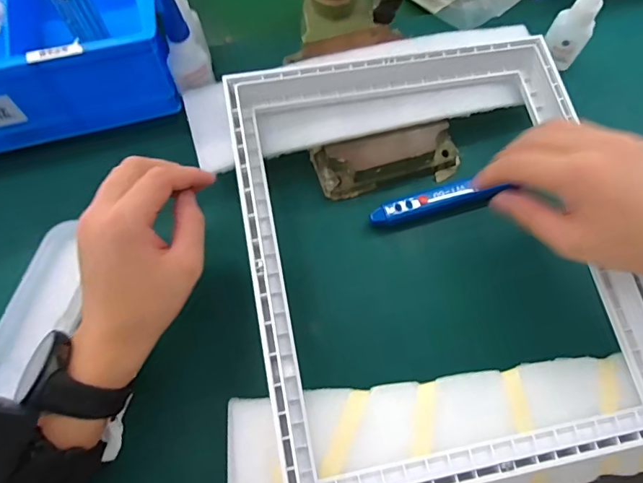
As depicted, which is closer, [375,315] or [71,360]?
[71,360]

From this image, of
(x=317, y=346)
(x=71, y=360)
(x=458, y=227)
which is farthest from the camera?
(x=458, y=227)

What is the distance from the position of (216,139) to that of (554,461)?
0.345m

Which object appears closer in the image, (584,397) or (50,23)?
(584,397)

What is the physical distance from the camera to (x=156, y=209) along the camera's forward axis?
30.1 cm

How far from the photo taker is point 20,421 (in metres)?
0.259

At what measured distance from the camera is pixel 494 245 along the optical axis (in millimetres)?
388

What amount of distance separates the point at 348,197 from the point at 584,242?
19.4cm

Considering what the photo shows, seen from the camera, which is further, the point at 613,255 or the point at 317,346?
the point at 317,346

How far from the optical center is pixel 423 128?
15.58 inches

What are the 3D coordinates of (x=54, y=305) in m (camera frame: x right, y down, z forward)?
(-0.218, 0.053, 0.386)

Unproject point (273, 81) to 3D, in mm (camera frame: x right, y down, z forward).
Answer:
(-38, -128, 377)

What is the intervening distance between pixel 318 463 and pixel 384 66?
12.11 inches

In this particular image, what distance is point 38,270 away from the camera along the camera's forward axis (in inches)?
15.15

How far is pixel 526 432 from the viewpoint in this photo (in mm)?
304

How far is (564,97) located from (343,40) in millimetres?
199

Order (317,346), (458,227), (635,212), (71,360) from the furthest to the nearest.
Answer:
(458,227), (317,346), (71,360), (635,212)

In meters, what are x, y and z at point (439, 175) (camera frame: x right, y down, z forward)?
(0.109, -0.061, 0.420)

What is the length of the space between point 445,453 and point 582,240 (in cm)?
16.6

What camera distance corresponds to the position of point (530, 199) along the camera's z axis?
313 millimetres

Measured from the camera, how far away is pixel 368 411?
1.045 ft

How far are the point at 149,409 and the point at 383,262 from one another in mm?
222

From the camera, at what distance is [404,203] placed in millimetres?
394
